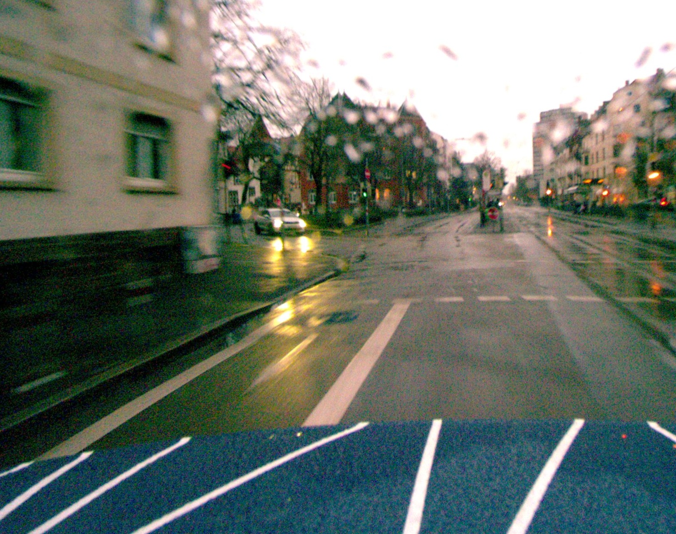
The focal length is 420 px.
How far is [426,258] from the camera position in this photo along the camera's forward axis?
43.0ft

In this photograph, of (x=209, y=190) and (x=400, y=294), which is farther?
(x=209, y=190)

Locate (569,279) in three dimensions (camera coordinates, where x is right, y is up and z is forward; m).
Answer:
(4.62, -0.30, 7.63)

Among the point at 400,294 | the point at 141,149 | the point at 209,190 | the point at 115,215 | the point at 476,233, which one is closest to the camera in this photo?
the point at 400,294

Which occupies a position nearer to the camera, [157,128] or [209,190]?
[157,128]

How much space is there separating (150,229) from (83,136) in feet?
7.32

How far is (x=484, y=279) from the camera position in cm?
832

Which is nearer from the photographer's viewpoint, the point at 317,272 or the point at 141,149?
the point at 141,149

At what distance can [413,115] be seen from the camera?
70.8 m

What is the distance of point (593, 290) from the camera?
6658 mm

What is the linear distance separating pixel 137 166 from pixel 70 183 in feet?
5.32

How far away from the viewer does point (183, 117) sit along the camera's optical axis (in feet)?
34.9

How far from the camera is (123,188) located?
934cm

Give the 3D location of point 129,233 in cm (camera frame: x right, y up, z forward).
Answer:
(-392, 74, 959)

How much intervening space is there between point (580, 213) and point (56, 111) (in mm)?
35583

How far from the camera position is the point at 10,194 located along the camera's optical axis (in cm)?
754

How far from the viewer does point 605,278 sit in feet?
24.6

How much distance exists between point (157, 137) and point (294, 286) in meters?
4.43

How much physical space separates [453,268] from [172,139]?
7.25 meters

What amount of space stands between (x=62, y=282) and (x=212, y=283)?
9.46 feet

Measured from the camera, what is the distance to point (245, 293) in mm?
9381

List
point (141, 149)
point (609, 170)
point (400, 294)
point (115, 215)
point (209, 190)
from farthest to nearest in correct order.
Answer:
point (609, 170)
point (209, 190)
point (141, 149)
point (115, 215)
point (400, 294)

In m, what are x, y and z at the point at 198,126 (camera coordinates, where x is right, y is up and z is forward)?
(-3.23, 3.49, 11.08)
